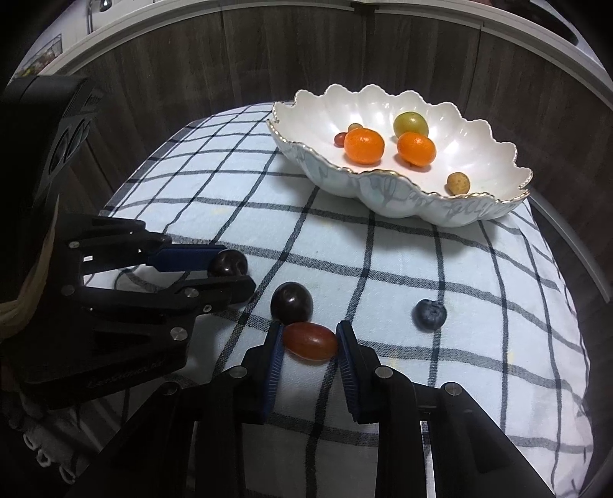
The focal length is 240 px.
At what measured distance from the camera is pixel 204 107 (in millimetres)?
456

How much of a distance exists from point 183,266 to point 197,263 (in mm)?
10

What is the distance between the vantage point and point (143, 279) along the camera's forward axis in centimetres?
16.0

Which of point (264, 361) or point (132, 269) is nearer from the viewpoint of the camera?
point (264, 361)

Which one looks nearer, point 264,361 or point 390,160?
point 264,361

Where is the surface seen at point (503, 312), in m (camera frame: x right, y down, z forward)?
(0.149, 0.038, 0.135)

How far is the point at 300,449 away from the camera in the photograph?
0.315 ft

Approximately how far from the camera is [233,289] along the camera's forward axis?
0.427 ft

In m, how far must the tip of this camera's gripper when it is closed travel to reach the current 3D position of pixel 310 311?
0.010

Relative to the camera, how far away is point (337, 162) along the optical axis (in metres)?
0.241

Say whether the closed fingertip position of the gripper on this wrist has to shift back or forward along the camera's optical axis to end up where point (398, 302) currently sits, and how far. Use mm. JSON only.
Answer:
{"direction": "forward", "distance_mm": 20}

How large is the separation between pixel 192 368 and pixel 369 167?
0.803 ft

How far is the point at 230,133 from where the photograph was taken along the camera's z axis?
31.4 centimetres

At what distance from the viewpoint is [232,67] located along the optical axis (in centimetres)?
40.9

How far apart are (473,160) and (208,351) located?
34.5 centimetres

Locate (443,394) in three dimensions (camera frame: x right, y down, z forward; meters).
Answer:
(0.044, 0.044, 0.061)

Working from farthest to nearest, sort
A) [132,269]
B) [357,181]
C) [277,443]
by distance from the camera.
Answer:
[132,269] → [357,181] → [277,443]

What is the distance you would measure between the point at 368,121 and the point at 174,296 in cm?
33.2

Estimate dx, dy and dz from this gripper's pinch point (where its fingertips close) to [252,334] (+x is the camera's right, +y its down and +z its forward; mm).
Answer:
(-37, 7, 8)

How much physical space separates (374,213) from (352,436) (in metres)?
0.175

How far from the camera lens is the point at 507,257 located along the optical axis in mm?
164

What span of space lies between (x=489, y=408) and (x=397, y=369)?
7.5cm

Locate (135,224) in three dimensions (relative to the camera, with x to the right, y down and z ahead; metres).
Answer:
(-0.116, -0.026, 0.123)

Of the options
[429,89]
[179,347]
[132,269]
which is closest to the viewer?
[179,347]

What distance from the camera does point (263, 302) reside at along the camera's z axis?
5.95 inches

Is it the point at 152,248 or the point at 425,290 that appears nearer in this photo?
the point at 152,248

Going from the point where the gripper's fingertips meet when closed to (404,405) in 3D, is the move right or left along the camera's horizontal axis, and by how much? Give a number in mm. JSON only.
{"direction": "right", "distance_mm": 27}
